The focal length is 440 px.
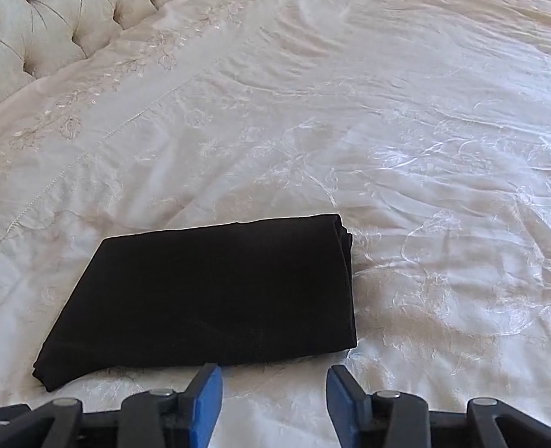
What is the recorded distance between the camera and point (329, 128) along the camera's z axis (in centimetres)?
61.5

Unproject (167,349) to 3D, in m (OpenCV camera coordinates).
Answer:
(-0.098, 0.111, 0.372)

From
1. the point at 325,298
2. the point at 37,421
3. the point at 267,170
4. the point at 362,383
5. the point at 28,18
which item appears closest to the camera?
the point at 37,421

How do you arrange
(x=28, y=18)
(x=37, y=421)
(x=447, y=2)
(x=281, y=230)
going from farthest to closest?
1. (x=447, y=2)
2. (x=28, y=18)
3. (x=281, y=230)
4. (x=37, y=421)

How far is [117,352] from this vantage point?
377 millimetres

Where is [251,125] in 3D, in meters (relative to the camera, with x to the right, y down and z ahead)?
(-0.037, -0.153, 0.666)

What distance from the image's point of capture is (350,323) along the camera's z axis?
348 mm

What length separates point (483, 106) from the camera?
611 mm

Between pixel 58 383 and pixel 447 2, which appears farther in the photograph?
pixel 447 2

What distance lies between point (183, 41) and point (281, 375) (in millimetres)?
754

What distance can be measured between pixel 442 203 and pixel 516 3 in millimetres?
993

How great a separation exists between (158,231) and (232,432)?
0.885 feet

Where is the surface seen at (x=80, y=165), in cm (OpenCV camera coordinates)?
(-29.1, -9.3, 60.9)

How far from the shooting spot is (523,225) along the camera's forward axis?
1.352 ft

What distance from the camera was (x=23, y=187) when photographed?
1.875ft

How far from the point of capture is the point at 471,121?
0.58 meters

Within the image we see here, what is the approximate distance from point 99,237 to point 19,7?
0.68 metres

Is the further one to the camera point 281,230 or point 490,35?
point 490,35

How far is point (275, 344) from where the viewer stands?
1.152ft

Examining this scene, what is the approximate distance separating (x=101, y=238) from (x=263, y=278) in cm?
24.5

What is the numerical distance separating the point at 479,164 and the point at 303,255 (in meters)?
0.26

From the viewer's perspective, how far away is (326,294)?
1.237ft
